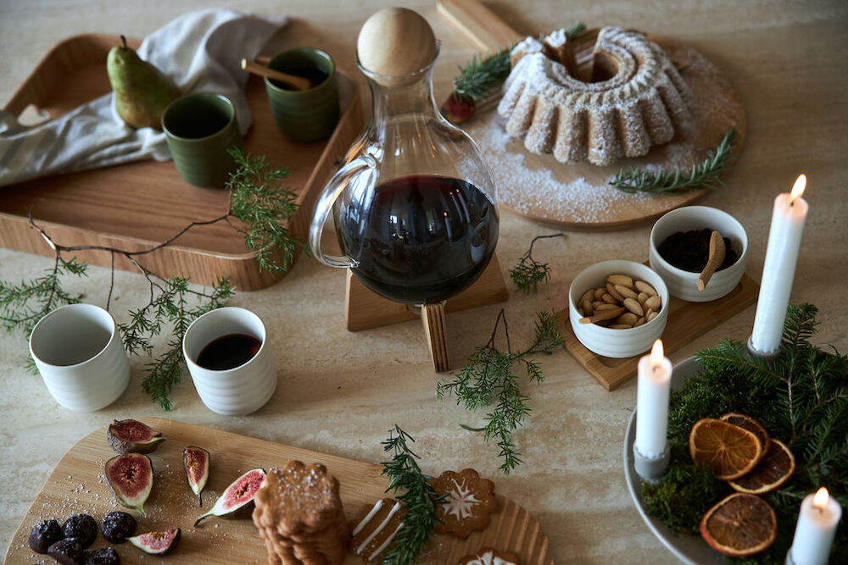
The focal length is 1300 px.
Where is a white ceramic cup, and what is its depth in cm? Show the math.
Location: (80, 357)
Edges: (56, 308), (105, 407)
Size in the image = sqrt((105 - 56)^2 + (407 - 308)^2) = 110 px
Real size: about 10.0 cm
Distance = focal length * real size / size in the image = 1300 * 10.0 / 110 = 118.2 cm
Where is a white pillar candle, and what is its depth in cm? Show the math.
Location: (779, 268)
Edges: (762, 352), (801, 174)
Size in the image = sqrt((801 - 762)^2 + (352 - 174)^2) = 182 px
Real size: about 14.2 cm
Distance = focal length * real size / size in the image = 1300 * 14.2 / 182 = 101.4 cm
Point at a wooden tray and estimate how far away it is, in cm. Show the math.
Location: (672, 334)
Edges: (581, 364), (759, 291)
Size in the image = sqrt((759 - 581)^2 + (364 - 291)^2) = 192 px
Real size: about 17.7 cm
Distance = focal length * real size / size in the image = 1300 * 17.7 / 192 = 119.8 cm
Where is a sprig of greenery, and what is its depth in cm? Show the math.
Location: (502, 384)
Edges: (483, 440), (538, 312)
Size in the image = sqrt((538 - 483)^2 + (440 - 312)^2) = 139 px
Real size: about 12.4 cm
Distance = focal length * real size / size in the image = 1300 * 12.4 / 139 = 116.0 cm
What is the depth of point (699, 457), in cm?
103.5
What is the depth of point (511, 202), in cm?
131.3
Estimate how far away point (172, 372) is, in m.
1.198
